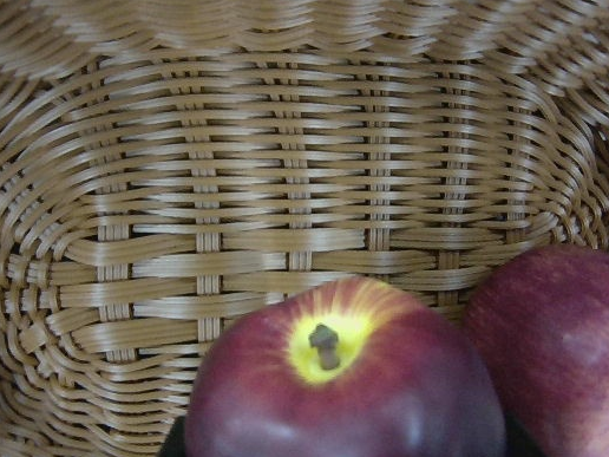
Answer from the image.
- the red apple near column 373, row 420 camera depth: 4.5 inches
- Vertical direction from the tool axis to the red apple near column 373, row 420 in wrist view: up
